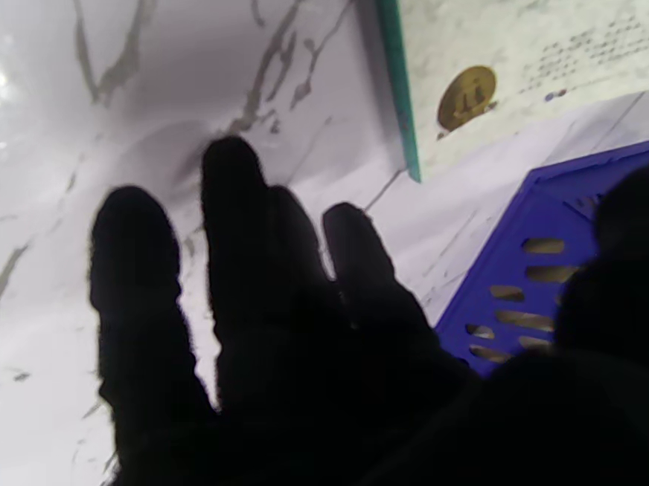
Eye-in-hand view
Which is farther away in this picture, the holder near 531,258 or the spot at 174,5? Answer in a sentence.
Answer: Of the holder near 531,258 and the spot at 174,5, the one farther from the camera is the holder near 531,258.
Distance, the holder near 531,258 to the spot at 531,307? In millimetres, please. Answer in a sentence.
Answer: The spot at 531,307 lies at a distance from the holder near 531,258 of about 34 millimetres.
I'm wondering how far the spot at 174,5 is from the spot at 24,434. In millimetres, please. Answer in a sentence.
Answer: A straight line from the spot at 24,434 to the spot at 174,5 would be 164 millimetres long.
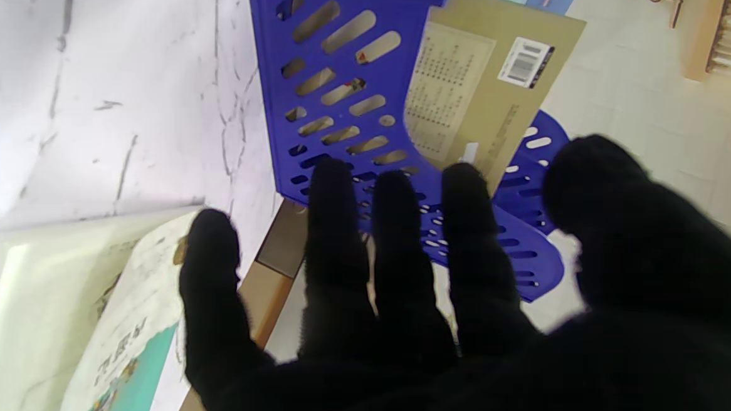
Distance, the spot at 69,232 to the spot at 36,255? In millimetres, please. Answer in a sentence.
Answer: The spot at 36,255 lies at a distance from the spot at 69,232 of about 18 millimetres.
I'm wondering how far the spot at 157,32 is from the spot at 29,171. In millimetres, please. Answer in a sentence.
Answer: A straight line from the spot at 29,171 to the spot at 157,32 would be 97 millimetres long.
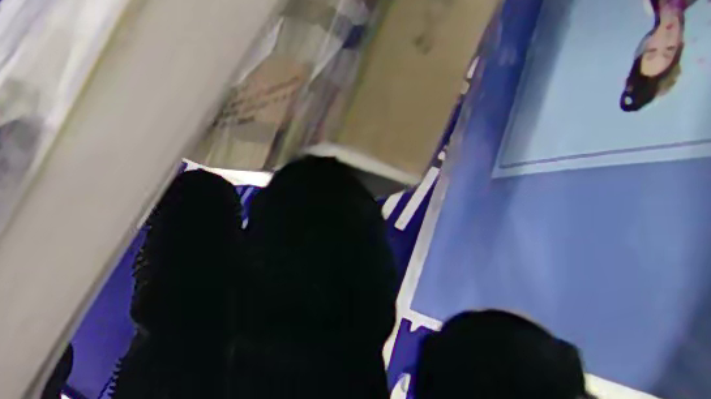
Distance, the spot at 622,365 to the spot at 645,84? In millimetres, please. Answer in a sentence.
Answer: The spot at 645,84 lies at a distance from the spot at 622,365 of about 46 millimetres.
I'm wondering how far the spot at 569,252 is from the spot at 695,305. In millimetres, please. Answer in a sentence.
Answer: A straight line from the spot at 695,305 to the spot at 569,252 would be 32 millimetres long.
